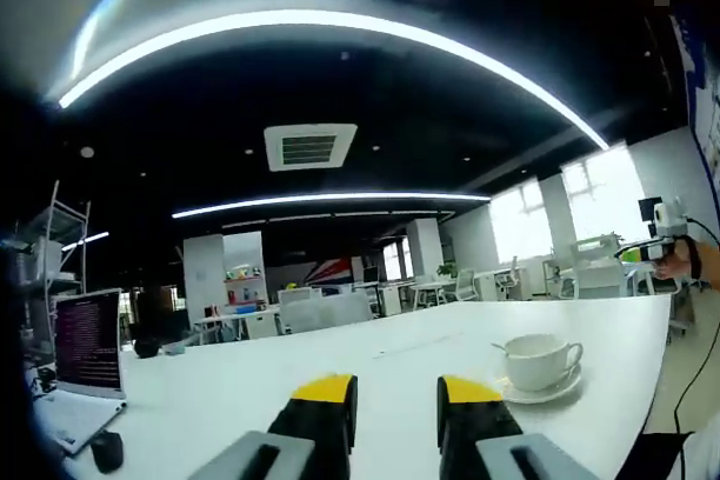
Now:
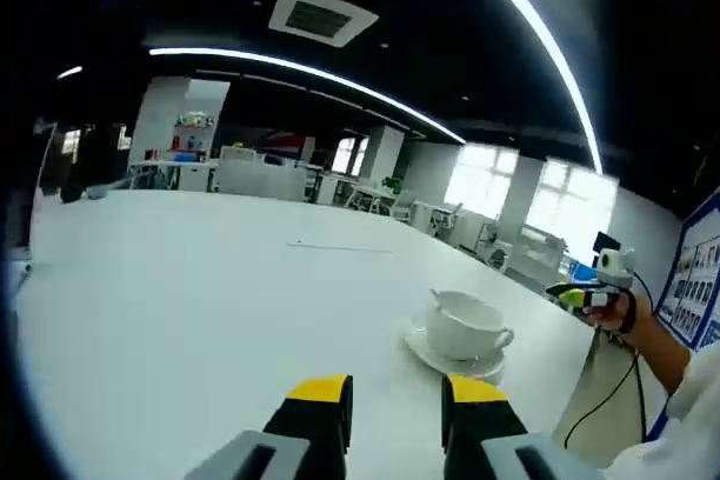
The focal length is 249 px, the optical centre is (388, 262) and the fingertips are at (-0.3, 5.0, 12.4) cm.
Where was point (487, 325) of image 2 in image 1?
[550, 349]
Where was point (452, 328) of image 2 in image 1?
[526, 366]
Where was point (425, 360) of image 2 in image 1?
[516, 401]
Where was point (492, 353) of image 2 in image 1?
[570, 369]
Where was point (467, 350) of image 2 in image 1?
[545, 377]
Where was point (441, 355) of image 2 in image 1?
[527, 391]
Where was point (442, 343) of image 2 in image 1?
[523, 381]
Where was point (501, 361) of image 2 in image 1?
[580, 372]
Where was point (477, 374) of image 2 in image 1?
[558, 392]
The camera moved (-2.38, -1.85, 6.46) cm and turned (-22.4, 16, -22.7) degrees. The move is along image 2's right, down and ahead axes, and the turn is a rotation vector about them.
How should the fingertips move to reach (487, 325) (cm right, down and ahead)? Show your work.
Match in image 1: (550, 349)
Lens distortion: too large to triangulate
Estimated depth ≈ 31.1 cm
Right of the camera ≈ 13.5 cm
Down from the camera ≈ 8.6 cm
From the fingertips = (right, down, depth) − fingertips = (13.5, 8.6, 31.1) − (-0.3, 5.0, 12.4) = (13.8, 3.6, 18.7) cm
If I closed now, would that point be between the fingertips? no
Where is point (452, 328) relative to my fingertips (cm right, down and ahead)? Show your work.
Match in image 1: (526, 366)
Lens distortion: too large to triangulate
Estimated depth ≈ 26.8 cm
Right of the camera ≈ 7.3 cm
Down from the camera ≈ 7.5 cm
From the fingertips = (right, down, depth) − fingertips = (7.3, 7.5, 26.8) − (-0.3, 5.0, 12.4) = (7.6, 2.5, 14.4) cm
If I closed now, would that point be between the fingertips? no
